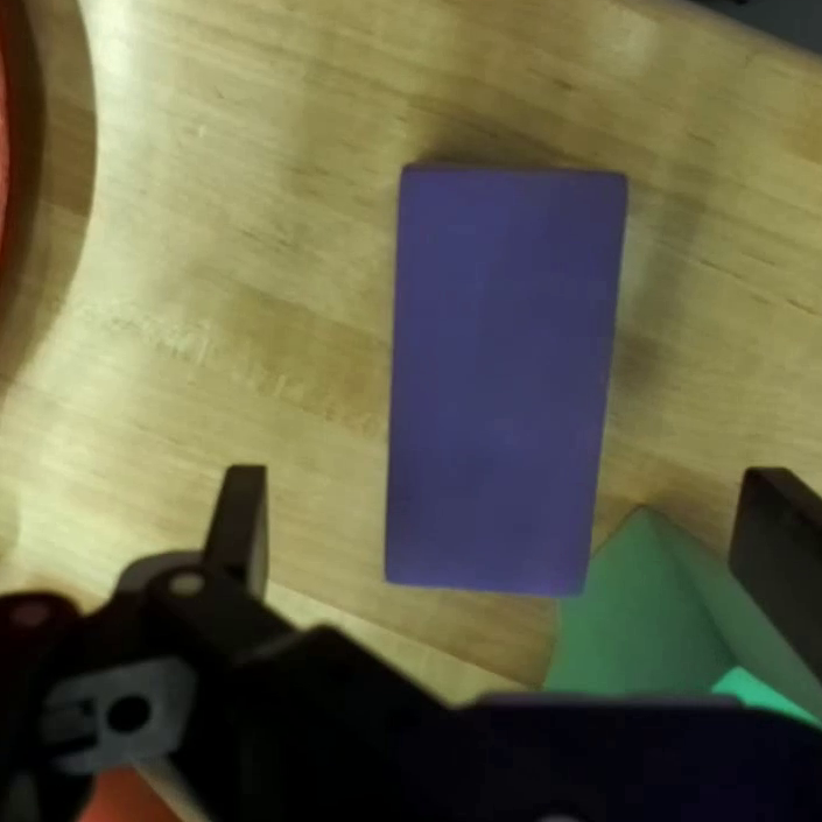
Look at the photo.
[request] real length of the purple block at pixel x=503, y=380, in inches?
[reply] 2.9
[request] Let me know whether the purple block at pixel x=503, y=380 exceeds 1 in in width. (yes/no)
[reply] Yes.
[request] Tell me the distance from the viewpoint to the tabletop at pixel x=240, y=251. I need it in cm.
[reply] 22.1
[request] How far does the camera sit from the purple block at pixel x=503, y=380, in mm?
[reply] 145
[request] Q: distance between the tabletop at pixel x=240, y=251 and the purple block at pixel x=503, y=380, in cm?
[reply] 10.0
